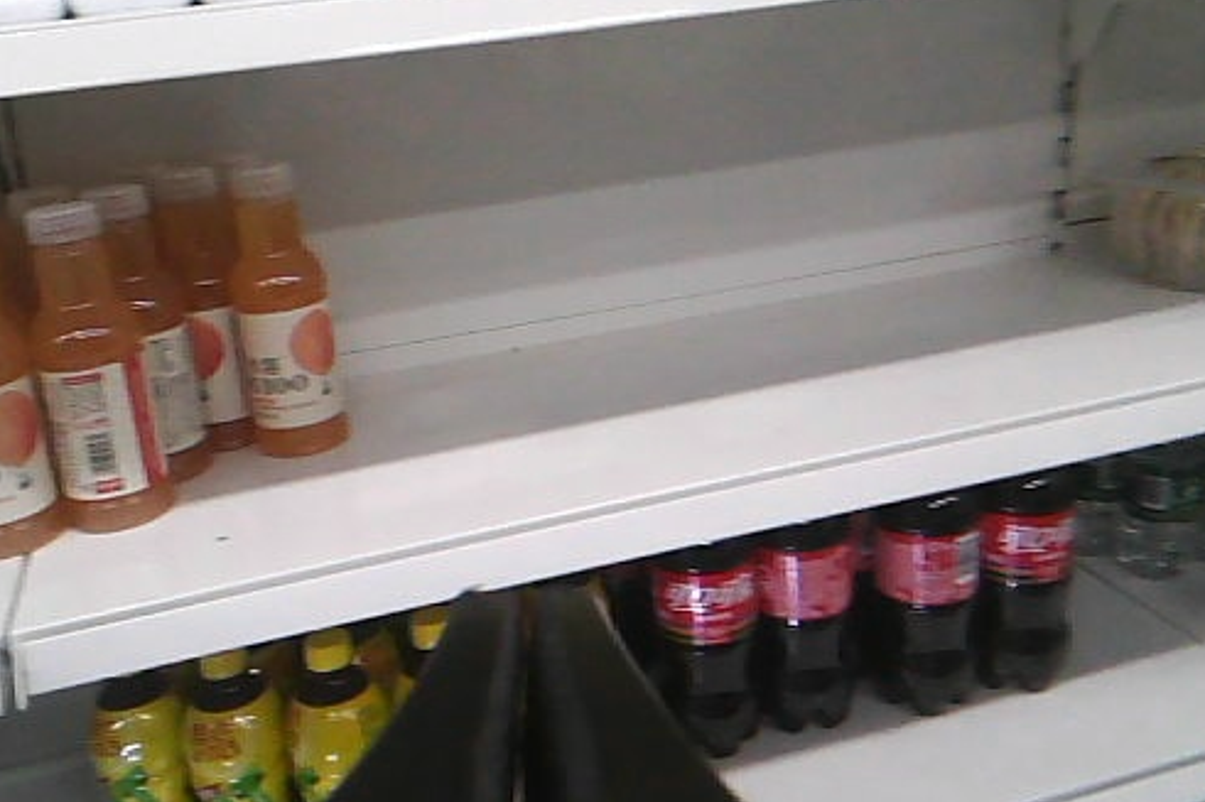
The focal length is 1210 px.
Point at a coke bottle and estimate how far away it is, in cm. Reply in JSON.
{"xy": [1027, 511], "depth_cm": 93.7}
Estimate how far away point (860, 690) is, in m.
1.01
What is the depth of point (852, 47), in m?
1.03
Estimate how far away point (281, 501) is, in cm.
76.2
